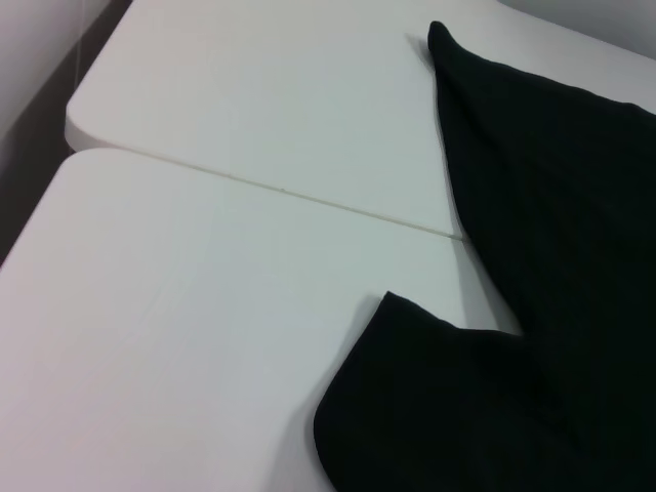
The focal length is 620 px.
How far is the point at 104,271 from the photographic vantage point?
29.1 centimetres

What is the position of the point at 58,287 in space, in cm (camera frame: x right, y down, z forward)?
(-11.4, 1.6, 27.5)

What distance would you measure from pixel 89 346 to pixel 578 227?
350mm

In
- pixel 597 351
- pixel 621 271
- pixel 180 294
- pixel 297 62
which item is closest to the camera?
pixel 180 294

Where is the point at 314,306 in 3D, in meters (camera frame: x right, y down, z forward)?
(-0.003, 0.029, 0.317)

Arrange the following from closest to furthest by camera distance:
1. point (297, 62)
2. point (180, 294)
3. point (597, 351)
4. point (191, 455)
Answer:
point (191, 455) → point (180, 294) → point (597, 351) → point (297, 62)

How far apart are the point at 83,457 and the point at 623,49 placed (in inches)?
35.42

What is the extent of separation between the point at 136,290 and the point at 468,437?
16.5cm

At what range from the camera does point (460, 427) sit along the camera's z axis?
0.287 m

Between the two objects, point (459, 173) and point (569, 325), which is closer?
point (569, 325)

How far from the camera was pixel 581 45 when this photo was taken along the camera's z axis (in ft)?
2.714

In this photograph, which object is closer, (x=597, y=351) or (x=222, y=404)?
(x=222, y=404)

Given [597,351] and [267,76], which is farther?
[267,76]

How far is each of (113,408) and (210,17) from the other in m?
0.384

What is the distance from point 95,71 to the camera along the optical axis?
1.338ft

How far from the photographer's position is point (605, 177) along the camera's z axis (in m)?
0.534

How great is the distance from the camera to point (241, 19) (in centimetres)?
54.3

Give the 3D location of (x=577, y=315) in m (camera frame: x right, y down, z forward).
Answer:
(0.155, 0.039, 0.380)

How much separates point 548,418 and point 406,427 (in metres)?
0.080

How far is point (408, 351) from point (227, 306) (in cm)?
9.3

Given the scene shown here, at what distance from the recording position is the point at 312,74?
0.512 meters

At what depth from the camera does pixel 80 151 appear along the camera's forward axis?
36.0cm

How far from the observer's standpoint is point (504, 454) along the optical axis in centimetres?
28.3
